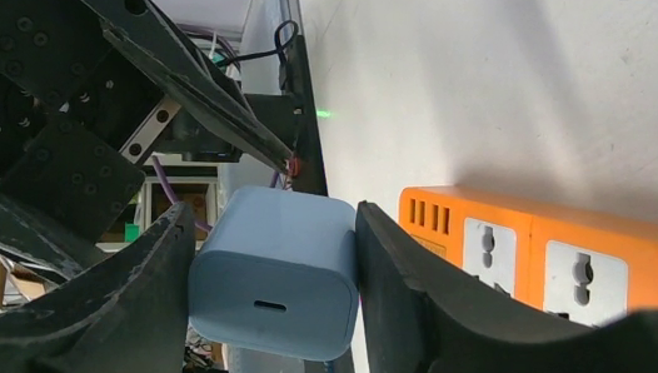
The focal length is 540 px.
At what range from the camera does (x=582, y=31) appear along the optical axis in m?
0.225

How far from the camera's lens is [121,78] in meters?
0.225

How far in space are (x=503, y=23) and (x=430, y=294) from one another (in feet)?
0.726

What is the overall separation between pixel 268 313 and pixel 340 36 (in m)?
0.373

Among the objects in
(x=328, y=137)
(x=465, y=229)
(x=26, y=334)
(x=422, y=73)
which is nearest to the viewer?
(x=26, y=334)

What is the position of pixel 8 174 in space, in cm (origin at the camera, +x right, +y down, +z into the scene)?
(-12.4, -0.4, 19.8)

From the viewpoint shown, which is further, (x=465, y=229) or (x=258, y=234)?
(x=465, y=229)

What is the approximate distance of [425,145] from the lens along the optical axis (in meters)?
0.339

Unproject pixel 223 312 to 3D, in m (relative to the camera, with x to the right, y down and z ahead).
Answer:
(-0.026, 0.031, 0.135)

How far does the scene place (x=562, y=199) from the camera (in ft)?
0.782

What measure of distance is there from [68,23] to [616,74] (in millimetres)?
212

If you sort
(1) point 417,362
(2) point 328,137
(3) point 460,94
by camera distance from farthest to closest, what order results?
(2) point 328,137
(3) point 460,94
(1) point 417,362

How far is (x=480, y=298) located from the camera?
84 mm

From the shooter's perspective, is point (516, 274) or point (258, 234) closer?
point (258, 234)

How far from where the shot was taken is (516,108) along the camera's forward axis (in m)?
0.264

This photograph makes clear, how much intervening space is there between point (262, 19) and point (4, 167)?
22.75 inches

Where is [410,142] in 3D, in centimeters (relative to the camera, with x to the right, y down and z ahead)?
(5.2, -2.9, 35.6)

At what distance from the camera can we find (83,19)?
0.201 m

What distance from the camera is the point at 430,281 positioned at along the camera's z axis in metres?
0.091

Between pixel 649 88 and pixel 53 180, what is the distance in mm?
227

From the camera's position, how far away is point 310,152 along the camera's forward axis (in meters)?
0.521

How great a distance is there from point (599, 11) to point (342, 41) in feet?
0.891

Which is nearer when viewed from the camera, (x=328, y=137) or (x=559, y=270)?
(x=559, y=270)
